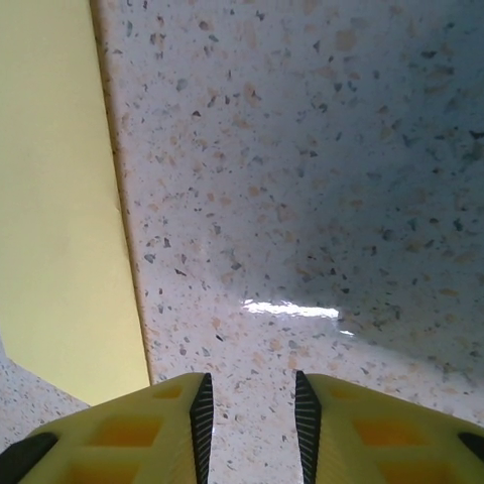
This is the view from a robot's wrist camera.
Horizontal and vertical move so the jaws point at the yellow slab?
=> 79 mm left, then 64 mm up
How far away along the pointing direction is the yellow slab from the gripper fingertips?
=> 71 mm
